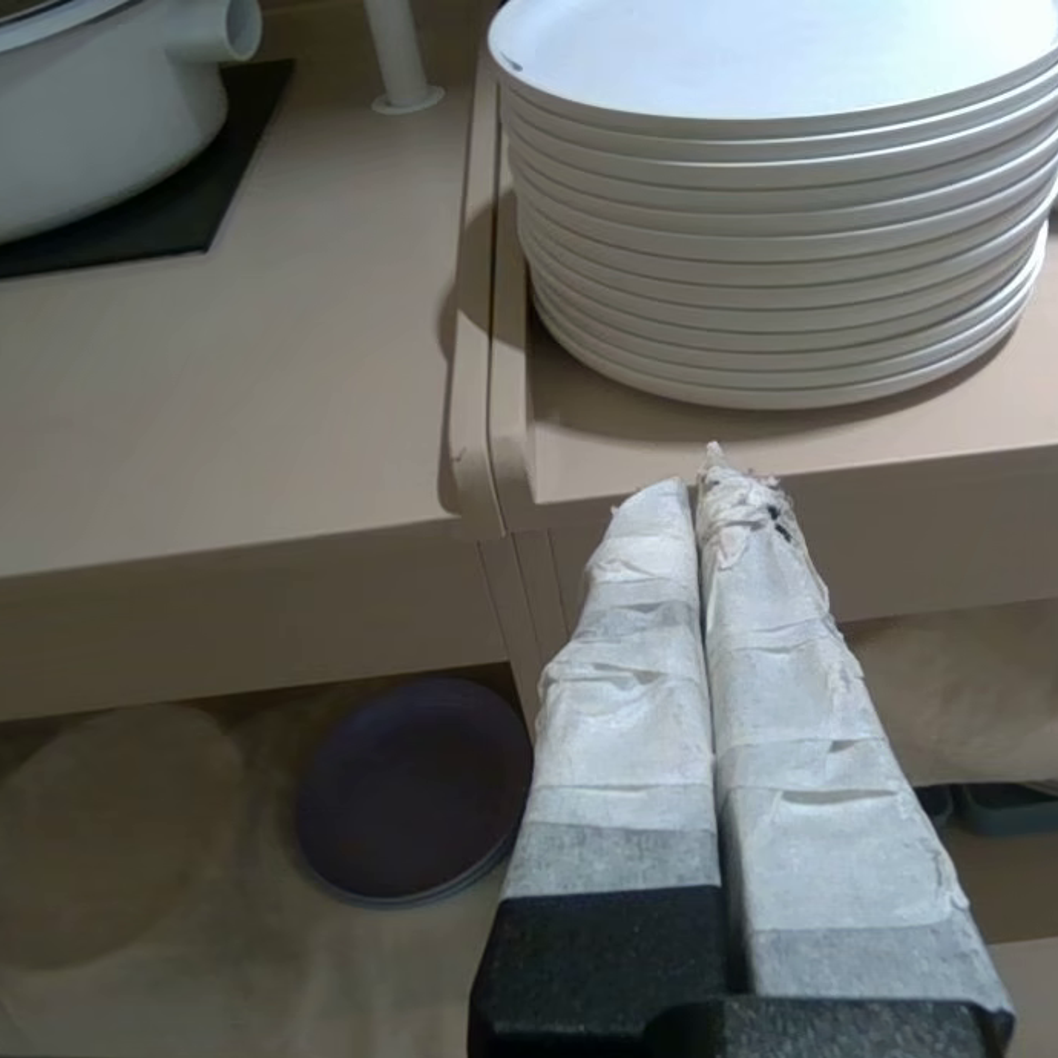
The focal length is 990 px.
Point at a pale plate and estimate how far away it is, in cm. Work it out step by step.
Location: (660, 66)
Opposite edges: (497, 69), (1044, 69)
Size in pixels = 1044 - 497 = 547 px
Real size ~ 19.7 cm
Distance from the camera = focal length * real size / size in pixels = 990 * 19.7 / 547 = 35.7 cm
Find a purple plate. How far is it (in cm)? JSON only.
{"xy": [420, 768], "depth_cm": 78.3}
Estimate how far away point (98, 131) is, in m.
0.60
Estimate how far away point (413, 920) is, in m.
0.71
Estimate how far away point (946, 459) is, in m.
0.38
